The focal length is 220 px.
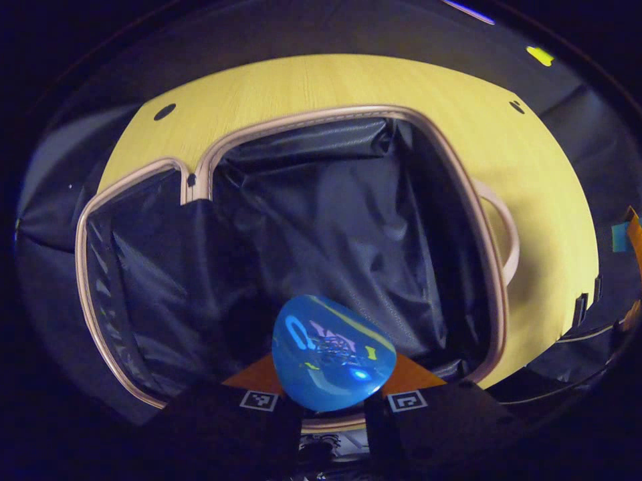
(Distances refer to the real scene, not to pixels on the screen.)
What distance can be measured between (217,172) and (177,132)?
20.9 cm

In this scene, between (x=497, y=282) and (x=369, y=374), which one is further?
(x=497, y=282)

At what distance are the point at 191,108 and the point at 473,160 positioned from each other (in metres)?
0.487

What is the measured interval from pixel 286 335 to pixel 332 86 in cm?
37.6

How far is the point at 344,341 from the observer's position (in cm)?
7.4

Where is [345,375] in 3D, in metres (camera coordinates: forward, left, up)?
(0.065, -0.008, -0.058)

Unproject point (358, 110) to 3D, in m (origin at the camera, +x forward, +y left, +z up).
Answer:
(0.152, -0.030, 0.128)

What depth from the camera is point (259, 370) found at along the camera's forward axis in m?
0.088

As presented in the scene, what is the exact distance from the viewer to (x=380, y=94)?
0.260 metres

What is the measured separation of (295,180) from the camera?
0.206m

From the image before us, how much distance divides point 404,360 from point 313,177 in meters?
0.192

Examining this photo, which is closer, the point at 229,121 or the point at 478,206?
the point at 478,206

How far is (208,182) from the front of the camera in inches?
6.66

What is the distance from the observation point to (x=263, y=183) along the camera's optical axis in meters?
0.207

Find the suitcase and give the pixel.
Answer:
(496, 294)

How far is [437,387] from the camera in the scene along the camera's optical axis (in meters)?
0.058

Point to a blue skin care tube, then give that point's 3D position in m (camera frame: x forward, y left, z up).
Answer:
(332,354), at (0.070, -0.004, -0.049)

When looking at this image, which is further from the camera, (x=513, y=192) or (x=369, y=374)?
(x=513, y=192)

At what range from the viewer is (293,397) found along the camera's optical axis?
0.211 ft
